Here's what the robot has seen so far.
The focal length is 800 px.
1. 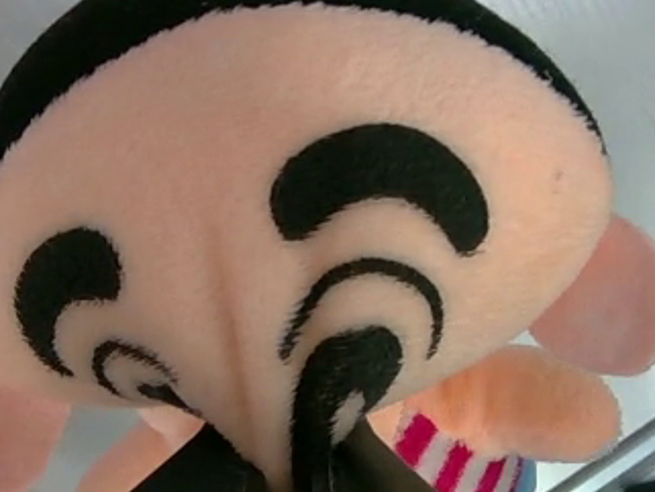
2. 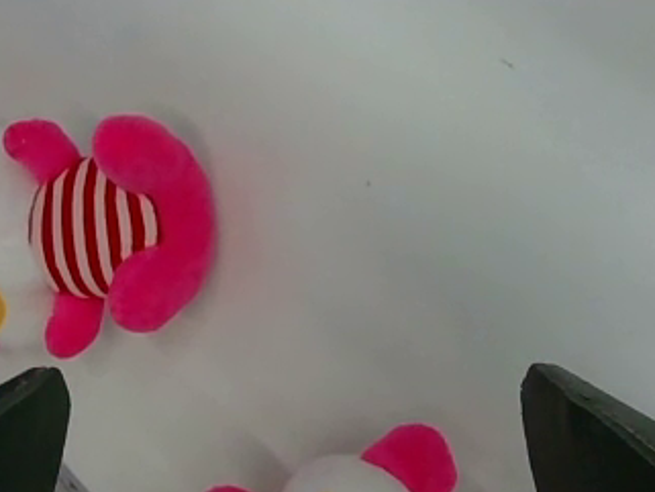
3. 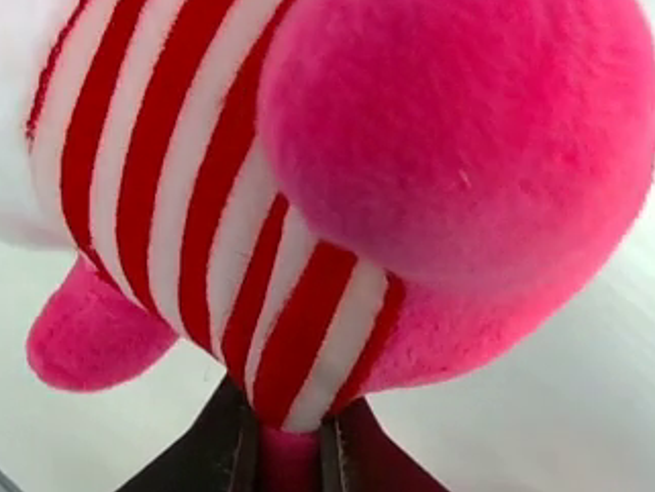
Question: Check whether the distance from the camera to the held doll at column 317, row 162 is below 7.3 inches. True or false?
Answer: True.

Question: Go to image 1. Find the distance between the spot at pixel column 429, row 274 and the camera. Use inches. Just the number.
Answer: 4.0

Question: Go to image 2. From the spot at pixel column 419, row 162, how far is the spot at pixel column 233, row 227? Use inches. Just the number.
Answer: 4.4

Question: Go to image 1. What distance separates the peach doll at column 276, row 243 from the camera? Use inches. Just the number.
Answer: 3.7

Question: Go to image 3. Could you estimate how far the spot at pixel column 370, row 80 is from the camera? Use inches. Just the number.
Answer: 3.3

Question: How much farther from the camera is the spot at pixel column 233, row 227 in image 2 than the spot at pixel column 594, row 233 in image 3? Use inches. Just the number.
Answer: 13.4

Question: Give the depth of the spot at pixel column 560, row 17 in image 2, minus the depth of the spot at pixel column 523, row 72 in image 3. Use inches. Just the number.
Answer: 10.5

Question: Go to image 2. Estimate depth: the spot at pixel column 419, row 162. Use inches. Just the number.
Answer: 15.2

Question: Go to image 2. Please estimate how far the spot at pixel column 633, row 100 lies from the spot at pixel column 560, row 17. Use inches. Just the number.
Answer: 1.9

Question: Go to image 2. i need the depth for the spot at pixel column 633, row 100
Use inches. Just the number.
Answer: 13.4

